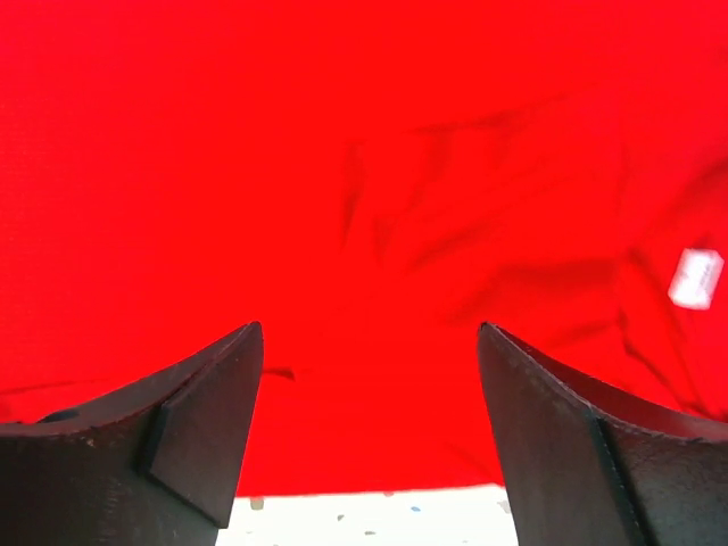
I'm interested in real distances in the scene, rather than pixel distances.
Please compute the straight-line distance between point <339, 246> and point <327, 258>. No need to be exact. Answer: about 0.01 metres
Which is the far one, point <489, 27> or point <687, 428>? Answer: point <489, 27>
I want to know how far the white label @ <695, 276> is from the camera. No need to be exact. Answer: about 0.23 metres
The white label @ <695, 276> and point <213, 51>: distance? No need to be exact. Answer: about 0.27 metres
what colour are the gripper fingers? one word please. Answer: black
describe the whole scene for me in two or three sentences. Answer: a bright red piece of fabric with a few soft wrinkles fills most of the view, with a small white patch near the right edge. two dark gripper fingers reach in from the bottom corners. a strip of pale, speckled surface shows below the fabric.
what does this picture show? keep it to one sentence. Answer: a close view of a wrinkled red cloth on a light speckled surface, with two dark gripper fingers in front of it.
